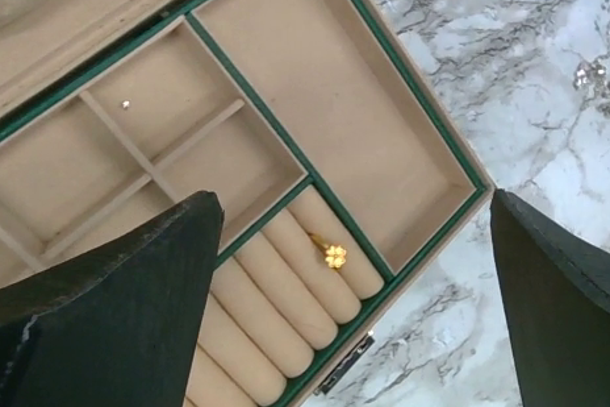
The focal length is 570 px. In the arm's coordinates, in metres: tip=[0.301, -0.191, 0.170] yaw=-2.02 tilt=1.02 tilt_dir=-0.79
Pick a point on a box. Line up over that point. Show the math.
Box: at (153, 58)
Spot straight below the gripper: (240, 189)
Error right in the image ≈ -0.037 m
Error up in the image ≈ 0.053 m
Image right, in the arm's axes = (cos(yaw), sin(yaw)) = (cos(-2.02), sin(-2.02)) = (-0.434, -0.901)
Image up, in the arm's axes = (-sin(yaw), cos(yaw)) = (0.901, -0.434)
Move = error right × image right + error up × image up = -0.037 × (-0.434, -0.901) + 0.053 × (0.901, -0.434) = (0.064, 0.010) m
Target = tip + move = (0.301, -0.191) + (0.064, 0.010) = (0.365, -0.181) m
Distance to move = √(0.064² + 0.010²) = 0.065 m
Lined up before moving (within 0.02 m)? 0.065 ≥ 0.02, so no
